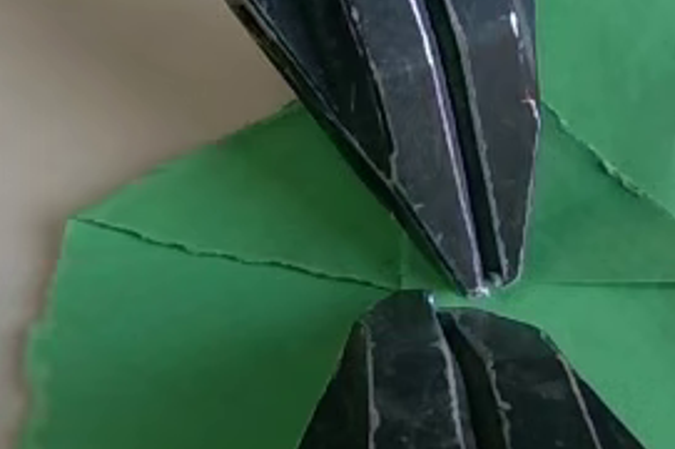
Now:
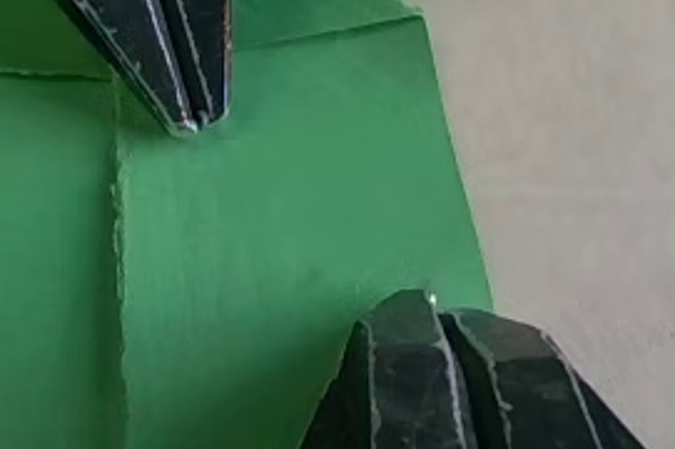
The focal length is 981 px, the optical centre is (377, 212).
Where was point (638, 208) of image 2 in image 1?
out of view
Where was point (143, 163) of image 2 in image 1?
hidden
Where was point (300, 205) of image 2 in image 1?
out of view
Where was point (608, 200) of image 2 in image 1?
out of view
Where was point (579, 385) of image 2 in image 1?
on the gripper
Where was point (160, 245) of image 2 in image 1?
out of view
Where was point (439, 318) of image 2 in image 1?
on the gripper
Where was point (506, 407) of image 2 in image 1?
on the gripper
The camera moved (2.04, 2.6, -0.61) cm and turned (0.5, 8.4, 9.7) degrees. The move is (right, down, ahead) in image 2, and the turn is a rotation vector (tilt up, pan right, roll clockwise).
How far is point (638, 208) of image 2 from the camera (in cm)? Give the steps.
Match in image 1: out of view, so can't triangulate
Depth: about 11.3 cm
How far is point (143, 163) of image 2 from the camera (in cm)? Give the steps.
Match in image 1: hidden, so can't triangulate
Depth: about 11.3 cm
